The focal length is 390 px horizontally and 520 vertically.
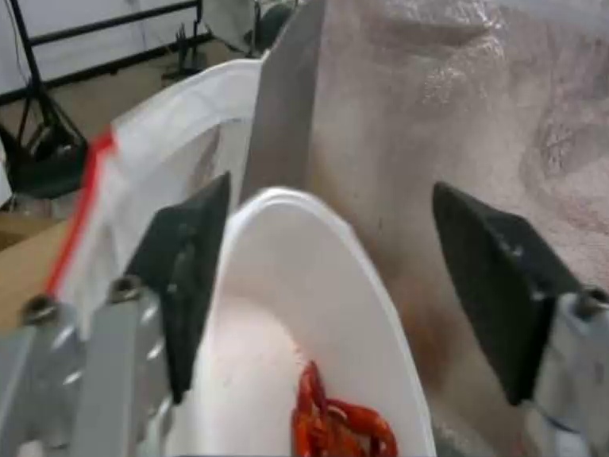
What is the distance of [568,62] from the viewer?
10.21 inches

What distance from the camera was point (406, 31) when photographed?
306mm

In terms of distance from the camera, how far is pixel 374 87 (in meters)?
0.330

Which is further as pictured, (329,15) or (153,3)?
(153,3)

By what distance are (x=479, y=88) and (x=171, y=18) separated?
3.060m

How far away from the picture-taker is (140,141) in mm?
191

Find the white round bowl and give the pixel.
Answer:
[333,333]

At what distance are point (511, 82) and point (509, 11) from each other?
0.038m

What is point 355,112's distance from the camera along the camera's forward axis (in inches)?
13.41

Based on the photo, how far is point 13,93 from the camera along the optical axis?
242.0 centimetres

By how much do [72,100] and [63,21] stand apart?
38.6cm

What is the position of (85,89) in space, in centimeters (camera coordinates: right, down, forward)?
(-151.1, -71.9, 260.3)

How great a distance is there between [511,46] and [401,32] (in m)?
0.081

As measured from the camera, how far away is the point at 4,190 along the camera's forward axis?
60.13 inches

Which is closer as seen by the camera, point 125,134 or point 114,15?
point 125,134

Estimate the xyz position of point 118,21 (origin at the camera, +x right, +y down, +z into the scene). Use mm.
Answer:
(-1300, -1087, 2630)

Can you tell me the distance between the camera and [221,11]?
1963 millimetres

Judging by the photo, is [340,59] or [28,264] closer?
[340,59]
